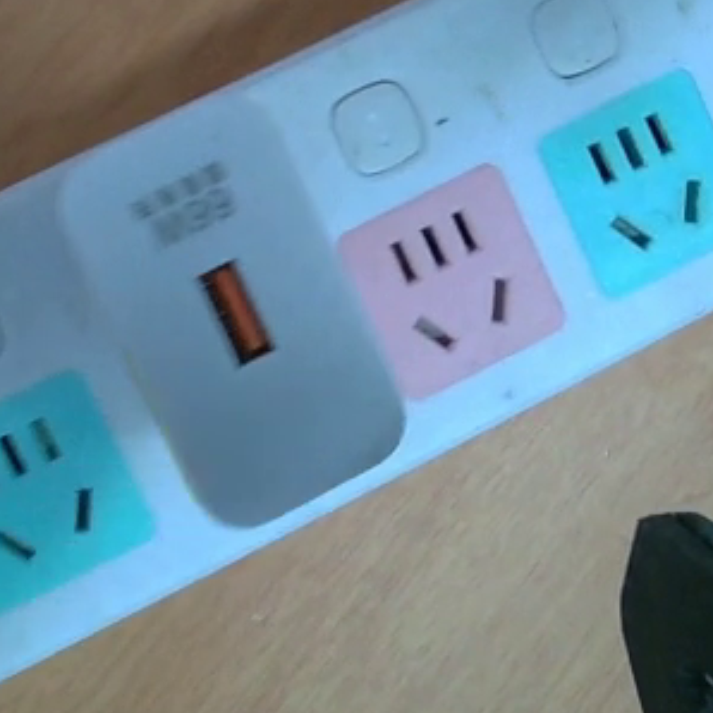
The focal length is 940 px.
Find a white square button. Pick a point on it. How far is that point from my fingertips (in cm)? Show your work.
Where the fingertips would meet: pixel (245, 559), depth ≈ 9.5 cm
White square button: pixel (376, 125), depth ≈ 16.8 cm
Ahead = object depth − fingertip depth = 16.8 − 9.5 = 7.3 cm
Right of the fingertips ≈ 2.4 cm
Down from the fingertips ≈ -5.2 cm
Total distance = √(ahead² + right² + down²) = √(7.3² + 2.4² + (-5.2)²) = 9.3 cm
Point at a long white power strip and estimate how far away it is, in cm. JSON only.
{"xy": [68, 400], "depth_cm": 16.3}
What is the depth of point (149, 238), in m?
0.11
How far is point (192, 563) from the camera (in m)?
0.17
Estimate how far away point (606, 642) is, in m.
0.21
